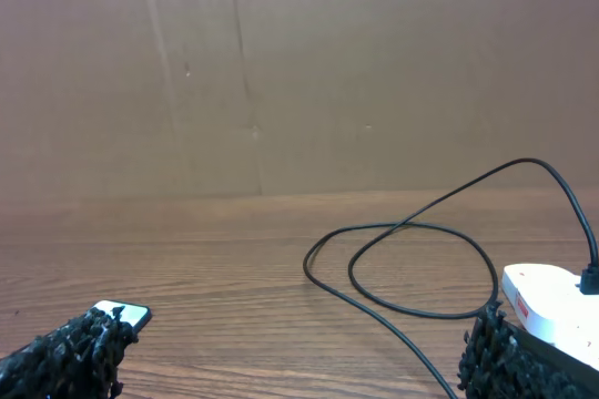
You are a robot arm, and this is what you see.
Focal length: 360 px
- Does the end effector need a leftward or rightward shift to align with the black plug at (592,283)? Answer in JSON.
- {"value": "right"}
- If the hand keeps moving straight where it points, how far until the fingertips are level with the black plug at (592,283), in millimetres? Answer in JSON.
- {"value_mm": 151}
